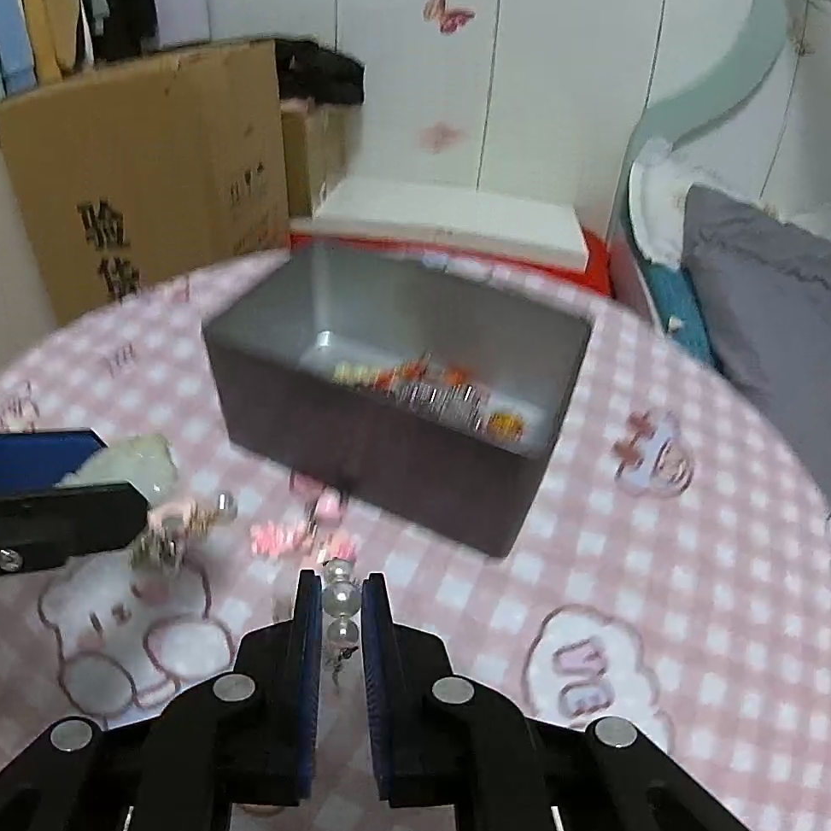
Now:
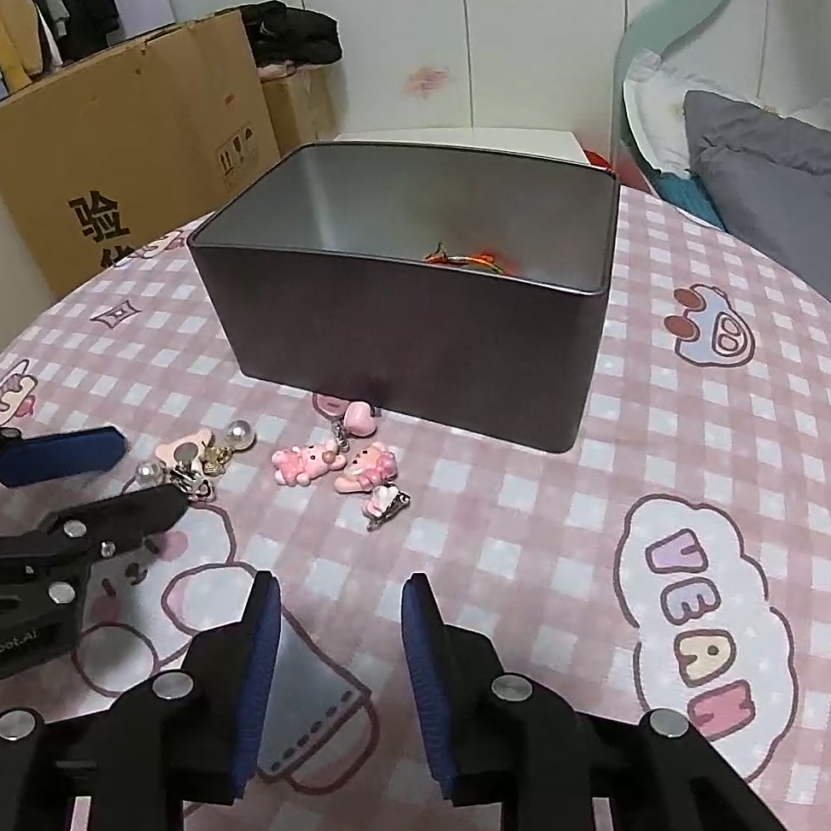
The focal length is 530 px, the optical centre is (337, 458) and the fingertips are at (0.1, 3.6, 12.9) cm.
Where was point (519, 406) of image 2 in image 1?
[468, 515]
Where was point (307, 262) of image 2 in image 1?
[303, 375]
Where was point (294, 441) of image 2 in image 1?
[270, 517]
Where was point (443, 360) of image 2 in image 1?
[409, 466]
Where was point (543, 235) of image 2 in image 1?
[514, 361]
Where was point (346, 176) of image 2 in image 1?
[350, 275]
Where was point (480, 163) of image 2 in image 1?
[470, 294]
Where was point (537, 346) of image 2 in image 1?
[489, 470]
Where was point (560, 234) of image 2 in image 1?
[530, 365]
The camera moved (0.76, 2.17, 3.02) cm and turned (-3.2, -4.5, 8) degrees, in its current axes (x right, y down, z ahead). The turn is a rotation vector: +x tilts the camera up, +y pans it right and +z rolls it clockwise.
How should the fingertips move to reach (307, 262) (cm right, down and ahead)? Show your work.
Same point in image 1: (303, 375)
Lens distortion: too large to triangulate
Estimated depth ≈ 15.3 cm
Right of the camera ≈ -0.9 cm
Down from the camera ≈ -5.9 cm
From the fingertips = (right, down, depth) − fingertips = (-0.9, -5.9, 15.3) − (0.1, 3.6, 12.9) = (-1.0, -9.5, 2.4) cm
Would closing now pinch that exact spot? no
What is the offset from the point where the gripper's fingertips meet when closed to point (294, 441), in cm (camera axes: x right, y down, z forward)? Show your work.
Same point in image 1: (270, 517)
Lens distortion: small
Corrected for the turn = (270, 517) rotated by (3.2, 4.5, -8) degrees = (319, 493)
Shift in y = 493 − 441 = 52 px
Pixels from centre = 493 − 458 = 35 px
Depth = (focal length × move down − pixels from centre × move ahead) ÷ shift = (530 × 2.17 − 35 × 3.02) ÷ 52 = (1150.1 − 105.7) ÷ 52 = 1044.4 ÷ 52 = 20.1 cm
Right of the camera = (x − centre x) × depth ÷ focal length = (294 − 337) × 20.1 ÷ 530 = -1.6 cm
Down from the camera = (y − centre y) × depth ÷ focal length = (441 − 458) × 20.1 ÷ 530 = -0.6 cm
From the fingertips = (right, down, depth) − fingertips = (-1.6, -0.6, 20.1) − (0.1, 3.6, 12.9) = (-1.7, -4.2, 7.2) cm
Would closing now pinch that exact spot? no
